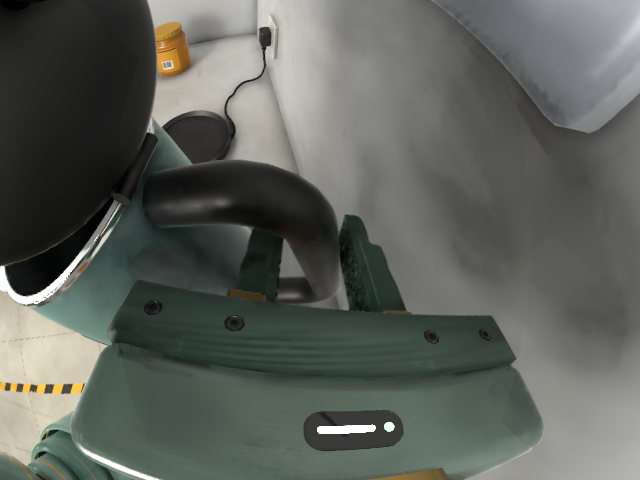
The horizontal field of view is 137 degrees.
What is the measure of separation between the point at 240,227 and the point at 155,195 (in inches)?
4.12

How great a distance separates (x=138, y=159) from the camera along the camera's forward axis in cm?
7.6

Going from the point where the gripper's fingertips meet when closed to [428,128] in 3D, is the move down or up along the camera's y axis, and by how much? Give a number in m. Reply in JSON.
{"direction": "up", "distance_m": 0.058}

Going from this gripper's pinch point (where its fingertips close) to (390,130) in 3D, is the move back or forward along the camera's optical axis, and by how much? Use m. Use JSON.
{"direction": "forward", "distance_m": 0.030}

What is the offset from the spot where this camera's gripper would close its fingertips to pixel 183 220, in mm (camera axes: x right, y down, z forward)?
(-46, 2, -63)

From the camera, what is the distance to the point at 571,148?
6.3cm

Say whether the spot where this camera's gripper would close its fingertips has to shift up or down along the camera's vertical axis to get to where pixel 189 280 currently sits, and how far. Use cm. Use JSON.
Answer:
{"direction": "down", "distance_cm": 2.9}

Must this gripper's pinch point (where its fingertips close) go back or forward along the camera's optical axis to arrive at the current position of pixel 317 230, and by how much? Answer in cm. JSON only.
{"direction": "back", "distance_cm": 5.3}

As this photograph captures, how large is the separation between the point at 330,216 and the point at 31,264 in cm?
18.2

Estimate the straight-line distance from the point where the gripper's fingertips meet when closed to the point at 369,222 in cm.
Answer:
11.8

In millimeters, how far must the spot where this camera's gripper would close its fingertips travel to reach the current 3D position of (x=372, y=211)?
109

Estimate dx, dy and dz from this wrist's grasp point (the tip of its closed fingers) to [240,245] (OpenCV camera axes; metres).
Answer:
(-0.050, 0.013, 0.024)

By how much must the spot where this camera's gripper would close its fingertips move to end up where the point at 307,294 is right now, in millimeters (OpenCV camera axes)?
(-5, 50, 46)

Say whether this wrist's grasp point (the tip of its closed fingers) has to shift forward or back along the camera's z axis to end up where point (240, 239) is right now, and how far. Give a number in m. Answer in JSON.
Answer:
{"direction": "forward", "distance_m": 0.027}

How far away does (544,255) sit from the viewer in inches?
3.37

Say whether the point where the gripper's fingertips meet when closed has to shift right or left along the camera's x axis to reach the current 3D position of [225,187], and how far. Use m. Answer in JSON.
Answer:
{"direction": "left", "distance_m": 0.026}

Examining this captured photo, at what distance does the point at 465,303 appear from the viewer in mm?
143

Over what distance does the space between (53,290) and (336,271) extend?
137 mm

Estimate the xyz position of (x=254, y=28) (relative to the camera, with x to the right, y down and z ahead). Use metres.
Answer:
(-0.215, -0.693, 0.670)

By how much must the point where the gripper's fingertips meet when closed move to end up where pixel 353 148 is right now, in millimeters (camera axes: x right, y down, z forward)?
(37, -81, 100)
